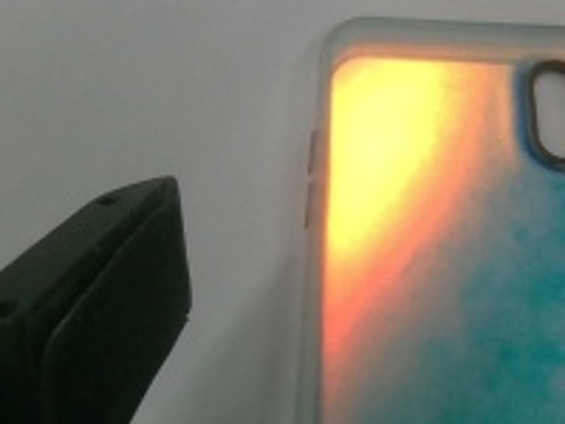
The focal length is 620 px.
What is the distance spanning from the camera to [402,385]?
13.1 centimetres

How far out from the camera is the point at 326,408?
0.430 feet

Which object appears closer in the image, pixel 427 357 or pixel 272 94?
pixel 427 357

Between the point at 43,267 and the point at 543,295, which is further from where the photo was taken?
the point at 543,295

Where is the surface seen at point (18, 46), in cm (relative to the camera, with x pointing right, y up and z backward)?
(-6.5, 4.2, -16.5)

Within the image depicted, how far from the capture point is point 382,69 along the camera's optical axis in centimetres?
15.6

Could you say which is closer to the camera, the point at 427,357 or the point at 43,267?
the point at 43,267

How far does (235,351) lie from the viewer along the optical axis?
136 millimetres

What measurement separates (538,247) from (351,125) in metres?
0.054

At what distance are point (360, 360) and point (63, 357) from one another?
0.077 m

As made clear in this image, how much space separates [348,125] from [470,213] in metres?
0.037

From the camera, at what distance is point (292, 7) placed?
16.4cm

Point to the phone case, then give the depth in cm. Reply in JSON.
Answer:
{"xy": [476, 292], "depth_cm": 13.5}

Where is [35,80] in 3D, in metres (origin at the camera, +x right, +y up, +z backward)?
(-0.059, 0.033, -0.161)

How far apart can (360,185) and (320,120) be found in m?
0.020

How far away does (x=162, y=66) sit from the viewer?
0.160 m

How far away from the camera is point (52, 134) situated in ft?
0.513

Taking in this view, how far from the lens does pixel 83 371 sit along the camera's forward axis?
7.2 cm
